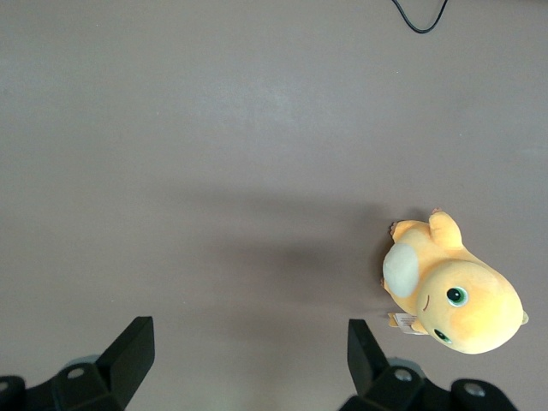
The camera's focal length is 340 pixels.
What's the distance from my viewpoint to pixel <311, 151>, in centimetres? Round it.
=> 56
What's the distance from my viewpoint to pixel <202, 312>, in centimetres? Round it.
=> 62
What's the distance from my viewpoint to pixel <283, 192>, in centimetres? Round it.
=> 58
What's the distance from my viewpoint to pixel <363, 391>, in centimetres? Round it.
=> 11
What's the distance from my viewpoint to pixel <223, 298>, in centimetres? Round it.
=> 62
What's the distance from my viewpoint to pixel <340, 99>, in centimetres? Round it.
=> 55
